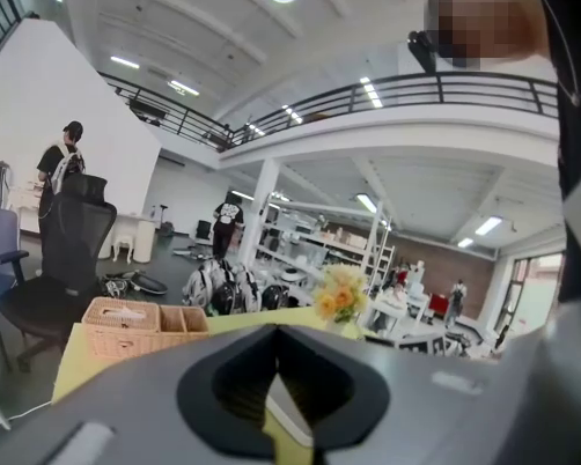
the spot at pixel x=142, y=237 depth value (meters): 2.2
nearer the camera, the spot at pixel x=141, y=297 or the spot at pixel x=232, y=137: spot at pixel x=141, y=297
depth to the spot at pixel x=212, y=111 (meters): 6.1
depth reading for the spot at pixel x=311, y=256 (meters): 2.6
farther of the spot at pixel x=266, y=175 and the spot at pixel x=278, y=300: spot at pixel x=266, y=175
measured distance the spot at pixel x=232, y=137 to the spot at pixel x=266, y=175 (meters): 2.9
